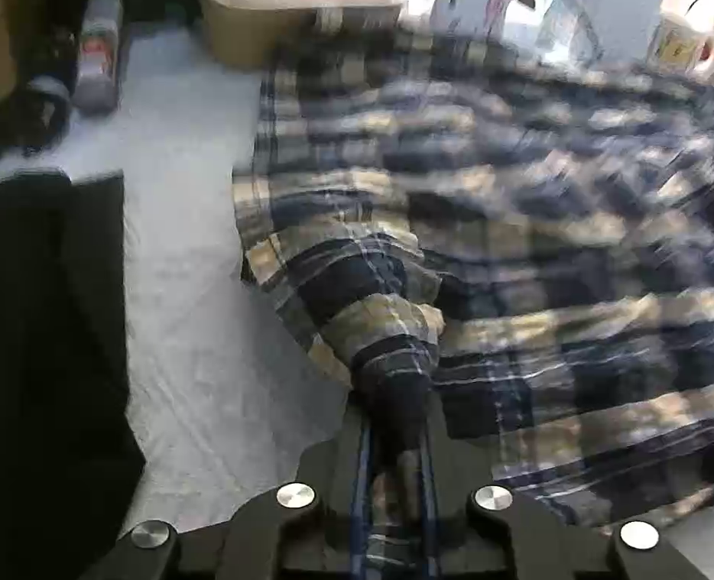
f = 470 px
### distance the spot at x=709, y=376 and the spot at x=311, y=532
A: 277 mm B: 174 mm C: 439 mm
B

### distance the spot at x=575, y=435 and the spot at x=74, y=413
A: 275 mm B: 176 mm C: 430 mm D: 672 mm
B

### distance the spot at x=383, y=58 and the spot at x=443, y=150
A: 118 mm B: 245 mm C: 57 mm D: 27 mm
A

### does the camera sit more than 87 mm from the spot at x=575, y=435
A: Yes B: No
A

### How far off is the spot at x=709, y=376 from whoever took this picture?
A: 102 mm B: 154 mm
B

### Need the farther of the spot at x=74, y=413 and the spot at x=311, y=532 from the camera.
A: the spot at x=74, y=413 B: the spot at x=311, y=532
A

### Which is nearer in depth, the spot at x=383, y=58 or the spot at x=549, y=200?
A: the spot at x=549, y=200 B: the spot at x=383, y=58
A

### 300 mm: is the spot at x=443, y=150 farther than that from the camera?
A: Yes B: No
B

